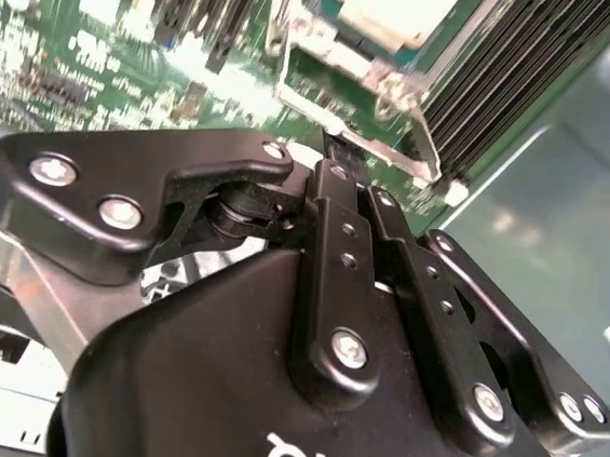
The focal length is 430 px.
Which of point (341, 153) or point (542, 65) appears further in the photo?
point (542, 65)

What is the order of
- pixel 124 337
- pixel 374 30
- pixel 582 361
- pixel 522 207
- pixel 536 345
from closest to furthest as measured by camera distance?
pixel 124 337, pixel 536 345, pixel 582 361, pixel 374 30, pixel 522 207

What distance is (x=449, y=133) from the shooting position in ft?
0.665

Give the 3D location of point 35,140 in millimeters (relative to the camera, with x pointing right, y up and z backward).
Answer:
(-49, 16, -77)

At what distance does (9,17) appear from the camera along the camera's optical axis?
169 mm

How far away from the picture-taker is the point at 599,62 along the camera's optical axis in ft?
0.602

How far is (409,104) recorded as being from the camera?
0.632 ft

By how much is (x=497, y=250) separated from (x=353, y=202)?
10.2 cm

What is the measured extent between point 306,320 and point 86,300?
0.038 metres

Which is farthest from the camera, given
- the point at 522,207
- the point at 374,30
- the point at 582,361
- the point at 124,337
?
the point at 522,207

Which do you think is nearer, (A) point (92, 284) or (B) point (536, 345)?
(A) point (92, 284)

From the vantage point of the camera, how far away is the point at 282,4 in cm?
16.7

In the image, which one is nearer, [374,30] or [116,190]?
[116,190]

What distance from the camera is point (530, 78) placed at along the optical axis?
188 mm

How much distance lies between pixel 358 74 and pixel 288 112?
0.036 metres

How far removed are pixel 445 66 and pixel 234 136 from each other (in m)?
0.114

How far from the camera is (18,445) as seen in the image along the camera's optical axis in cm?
22.0

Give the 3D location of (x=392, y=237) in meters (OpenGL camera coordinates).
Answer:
(0.024, -0.002, -0.116)

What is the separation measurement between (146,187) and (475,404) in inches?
2.83

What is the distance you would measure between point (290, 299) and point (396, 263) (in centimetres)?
3.5

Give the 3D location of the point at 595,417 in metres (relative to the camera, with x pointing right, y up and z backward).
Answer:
(0.063, -0.041, -0.092)

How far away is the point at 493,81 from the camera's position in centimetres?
18.9

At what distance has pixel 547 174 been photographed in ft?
0.606
